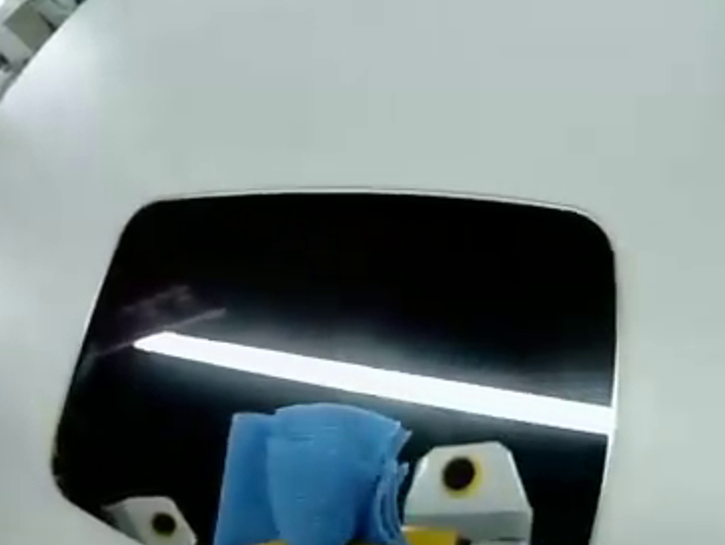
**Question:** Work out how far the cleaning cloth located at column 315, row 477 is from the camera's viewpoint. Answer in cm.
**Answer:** 9.6cm

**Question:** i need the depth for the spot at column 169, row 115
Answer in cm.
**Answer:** 25.1cm

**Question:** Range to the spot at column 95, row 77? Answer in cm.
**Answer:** 34.1cm

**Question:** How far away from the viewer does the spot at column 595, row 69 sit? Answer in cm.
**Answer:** 18.9cm

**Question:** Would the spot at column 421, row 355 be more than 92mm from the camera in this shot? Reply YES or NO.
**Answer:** YES

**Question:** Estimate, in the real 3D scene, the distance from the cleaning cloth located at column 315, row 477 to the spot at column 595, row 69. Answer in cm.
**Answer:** 23.9cm

